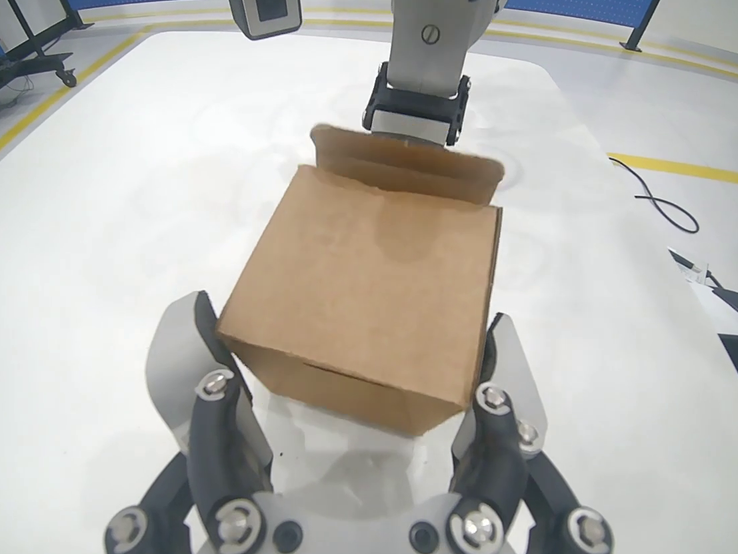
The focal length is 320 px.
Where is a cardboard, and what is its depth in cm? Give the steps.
Pixel: (357, 306)
Endpoints: (255, 249), (487, 306)
Span in the image = sqrt((487 - 255)**2 + (306 - 249)**2) = 239 px
Physical span ~ 8.2 cm
Distance from the camera = focal length * physical span / span in the image = 320 * 8.2 / 239 = 11.0 cm
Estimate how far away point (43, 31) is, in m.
2.110
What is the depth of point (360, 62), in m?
0.411
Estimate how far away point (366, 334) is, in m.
0.099
